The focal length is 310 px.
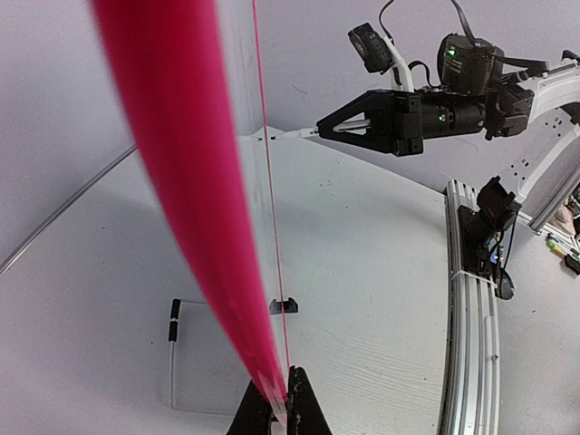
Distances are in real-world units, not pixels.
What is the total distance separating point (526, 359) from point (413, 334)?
0.26 metres

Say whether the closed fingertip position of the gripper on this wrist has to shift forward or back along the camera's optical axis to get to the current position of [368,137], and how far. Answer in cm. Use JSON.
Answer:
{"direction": "forward", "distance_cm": 22.4}

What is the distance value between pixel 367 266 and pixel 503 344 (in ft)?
0.97

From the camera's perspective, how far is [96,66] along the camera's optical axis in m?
0.46

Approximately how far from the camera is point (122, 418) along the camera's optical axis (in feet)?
0.90

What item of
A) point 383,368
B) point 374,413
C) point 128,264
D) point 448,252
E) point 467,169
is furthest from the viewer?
point 467,169

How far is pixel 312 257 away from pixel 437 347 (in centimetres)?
25.2

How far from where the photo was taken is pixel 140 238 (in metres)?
0.45

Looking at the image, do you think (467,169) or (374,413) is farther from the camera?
(467,169)

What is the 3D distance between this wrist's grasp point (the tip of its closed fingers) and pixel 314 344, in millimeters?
327

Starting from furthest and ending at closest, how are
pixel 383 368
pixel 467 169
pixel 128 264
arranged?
pixel 467 169 → pixel 128 264 → pixel 383 368

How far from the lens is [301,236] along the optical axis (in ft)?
1.69

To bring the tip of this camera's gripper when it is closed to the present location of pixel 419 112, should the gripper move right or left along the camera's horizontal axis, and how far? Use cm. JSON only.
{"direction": "right", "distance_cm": 13.7}

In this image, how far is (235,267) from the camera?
0.05 meters

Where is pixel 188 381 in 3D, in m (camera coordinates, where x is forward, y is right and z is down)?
(0.325, -0.115, 0.207)

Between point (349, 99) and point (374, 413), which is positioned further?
point (349, 99)

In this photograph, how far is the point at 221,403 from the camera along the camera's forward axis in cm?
31.6

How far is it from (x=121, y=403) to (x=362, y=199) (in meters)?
0.54

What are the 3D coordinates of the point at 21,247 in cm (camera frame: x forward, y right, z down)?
(38.8, -43.9, 6.0)

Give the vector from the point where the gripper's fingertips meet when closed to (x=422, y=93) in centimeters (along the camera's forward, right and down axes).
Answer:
(20.5, 15.4, -18.2)

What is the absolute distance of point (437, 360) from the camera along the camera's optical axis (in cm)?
39.5

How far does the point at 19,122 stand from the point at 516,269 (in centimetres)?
97.8

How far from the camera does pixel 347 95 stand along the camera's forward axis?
0.65 metres

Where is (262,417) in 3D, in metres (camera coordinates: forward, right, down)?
(0.061, -0.005, 0.048)

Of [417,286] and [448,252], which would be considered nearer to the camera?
[417,286]

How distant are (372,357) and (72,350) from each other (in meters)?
0.41

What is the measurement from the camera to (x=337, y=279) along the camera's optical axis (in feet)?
1.54
